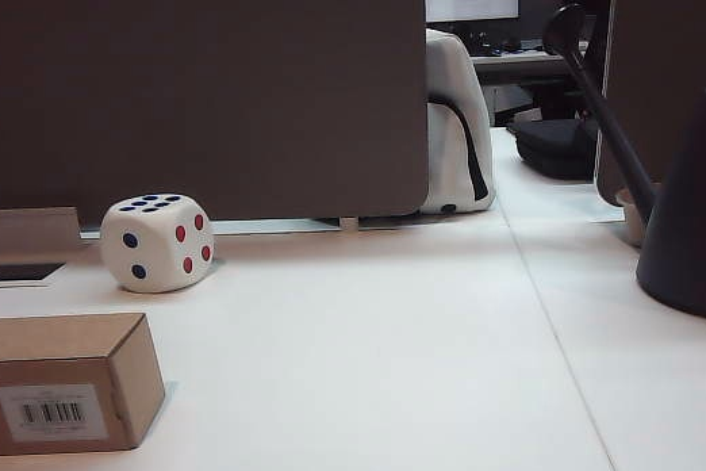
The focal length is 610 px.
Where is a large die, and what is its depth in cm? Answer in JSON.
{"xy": [154, 236], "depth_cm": 59.0}
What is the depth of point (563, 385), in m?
0.441
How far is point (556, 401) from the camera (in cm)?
42.3
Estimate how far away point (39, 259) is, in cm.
73.0
